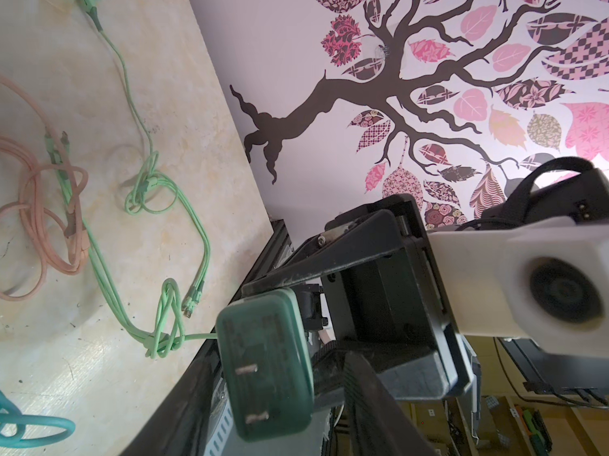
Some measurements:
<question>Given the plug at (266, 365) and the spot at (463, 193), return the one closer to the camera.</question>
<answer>the plug at (266, 365)</answer>
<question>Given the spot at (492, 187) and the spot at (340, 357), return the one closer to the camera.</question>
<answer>the spot at (340, 357)</answer>
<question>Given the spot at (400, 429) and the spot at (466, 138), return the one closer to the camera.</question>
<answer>the spot at (400, 429)</answer>
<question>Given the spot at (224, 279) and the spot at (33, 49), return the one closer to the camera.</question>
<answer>the spot at (33, 49)</answer>
